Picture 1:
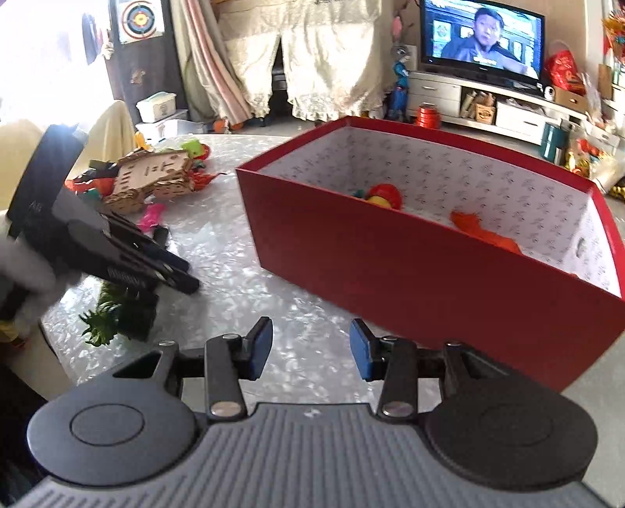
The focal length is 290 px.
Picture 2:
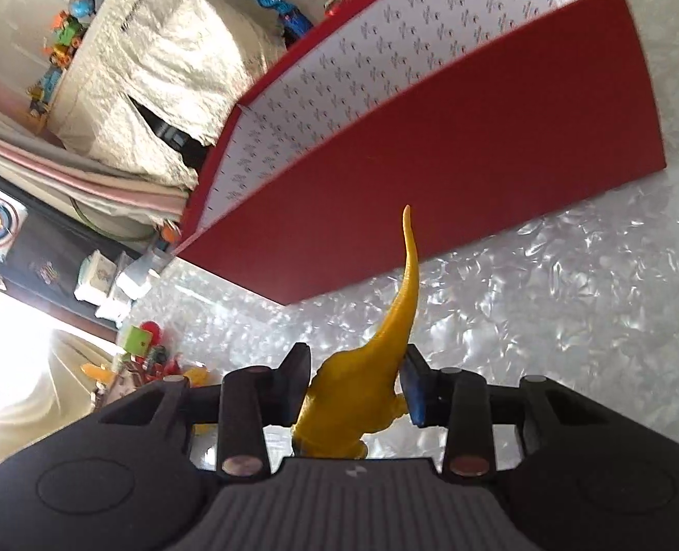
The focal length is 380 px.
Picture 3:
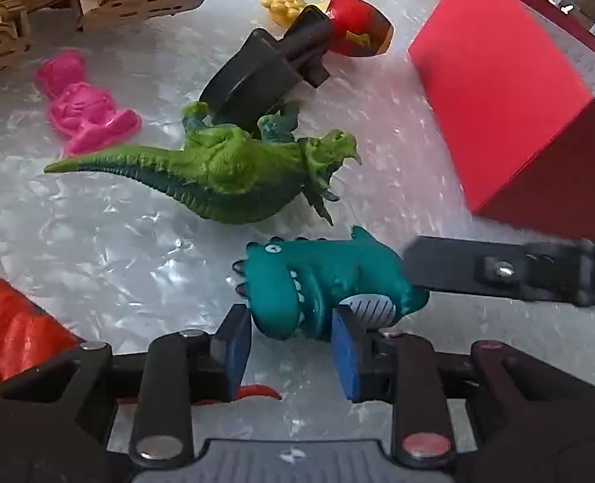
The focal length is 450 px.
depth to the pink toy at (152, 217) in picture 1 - 36 cm.
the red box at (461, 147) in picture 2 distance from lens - 15 cm.
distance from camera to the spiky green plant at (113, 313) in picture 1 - 18 cm.
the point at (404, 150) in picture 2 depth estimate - 15 cm.
